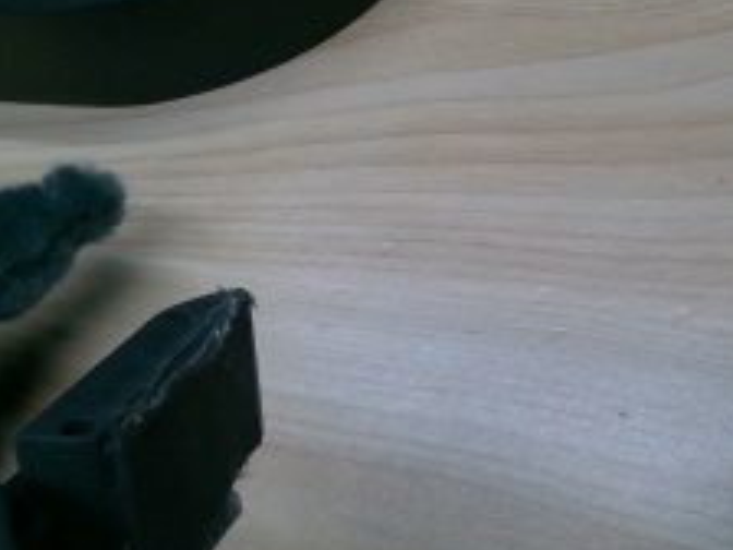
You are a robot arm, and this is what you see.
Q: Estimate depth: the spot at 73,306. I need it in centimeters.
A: 16.5
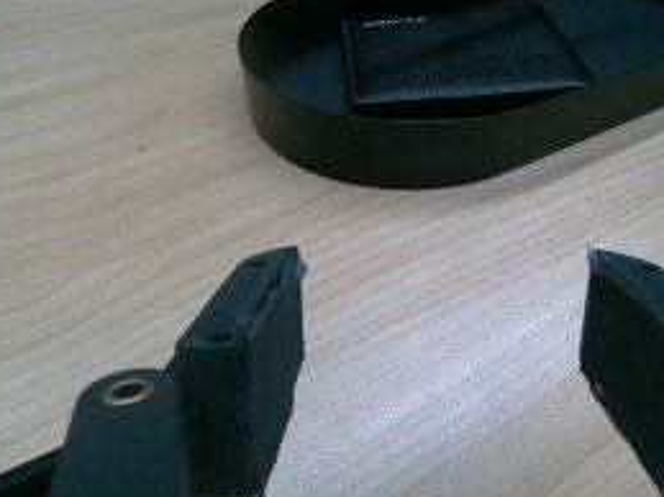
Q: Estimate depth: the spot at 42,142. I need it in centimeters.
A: 26.0
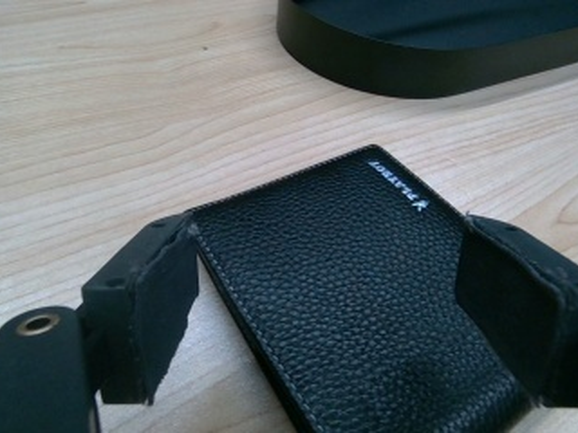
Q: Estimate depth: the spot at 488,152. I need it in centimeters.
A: 20.2
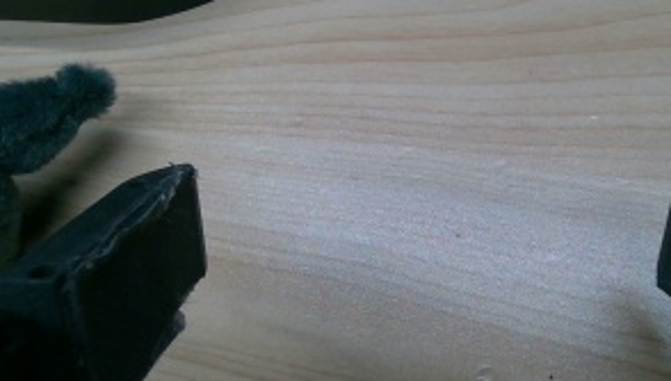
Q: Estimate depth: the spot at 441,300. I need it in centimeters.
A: 11.1
